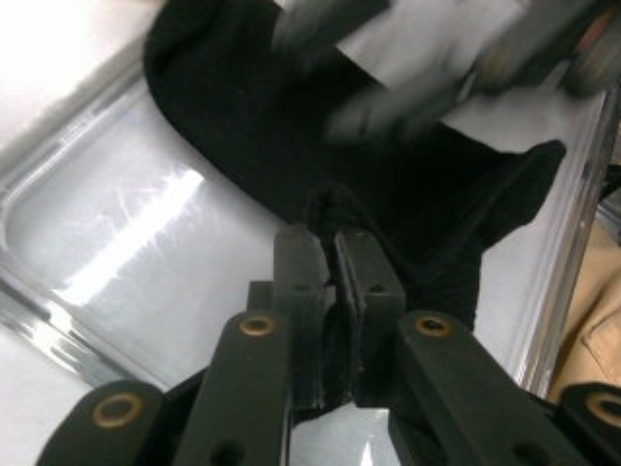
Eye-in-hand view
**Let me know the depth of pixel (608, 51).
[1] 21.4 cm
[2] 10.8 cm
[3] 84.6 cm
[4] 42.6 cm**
2

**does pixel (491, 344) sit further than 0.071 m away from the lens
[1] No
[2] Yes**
2

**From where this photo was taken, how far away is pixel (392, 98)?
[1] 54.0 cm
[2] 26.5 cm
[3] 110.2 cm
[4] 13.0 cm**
4

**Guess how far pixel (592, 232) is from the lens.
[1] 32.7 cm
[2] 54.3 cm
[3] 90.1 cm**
1

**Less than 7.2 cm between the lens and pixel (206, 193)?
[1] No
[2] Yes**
1

